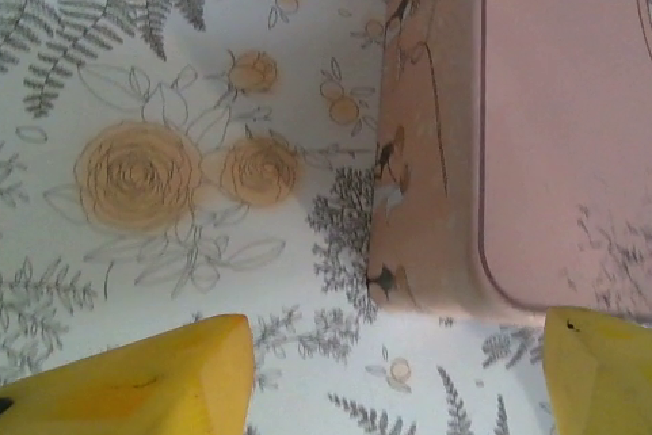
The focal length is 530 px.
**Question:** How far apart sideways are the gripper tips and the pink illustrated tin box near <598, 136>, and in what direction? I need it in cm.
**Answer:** right 5.7 centimeters

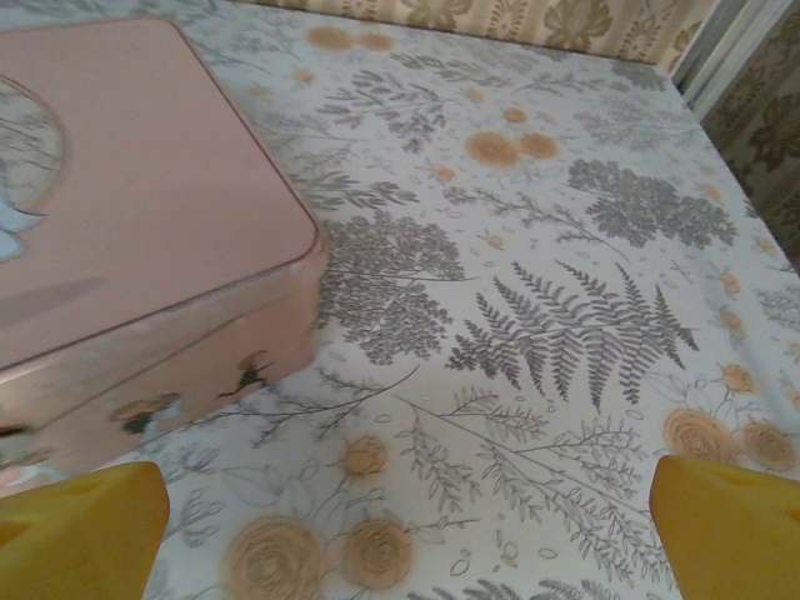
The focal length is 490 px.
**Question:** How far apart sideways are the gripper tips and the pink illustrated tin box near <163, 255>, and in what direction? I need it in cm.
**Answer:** left 8.0 centimeters

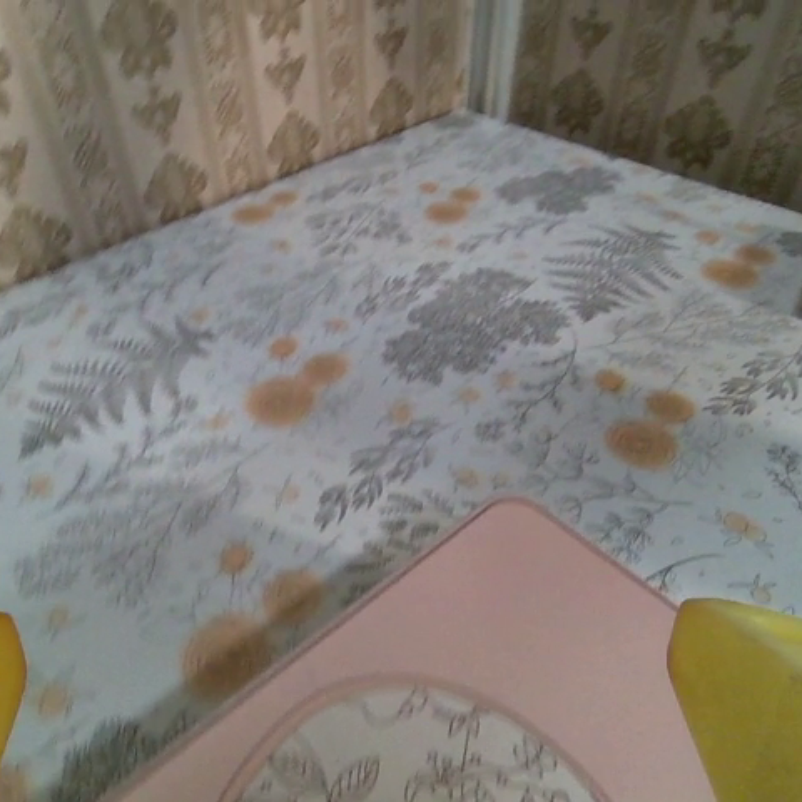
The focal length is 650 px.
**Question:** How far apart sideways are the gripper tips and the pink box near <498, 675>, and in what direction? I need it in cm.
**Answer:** right 4.9 centimeters

